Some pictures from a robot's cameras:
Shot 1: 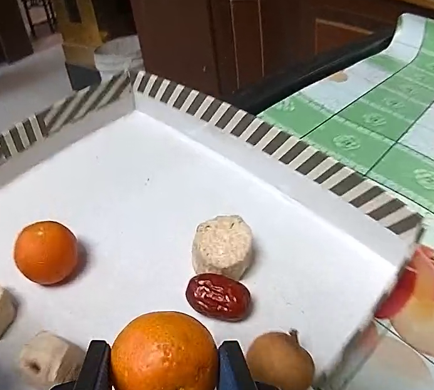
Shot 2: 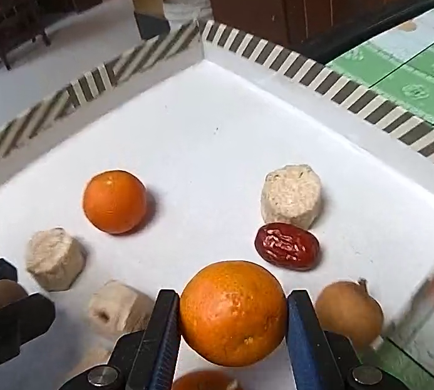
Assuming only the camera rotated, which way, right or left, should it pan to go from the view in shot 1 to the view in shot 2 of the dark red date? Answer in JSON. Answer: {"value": "left"}
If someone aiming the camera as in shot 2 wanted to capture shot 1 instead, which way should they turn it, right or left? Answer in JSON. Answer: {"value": "right"}
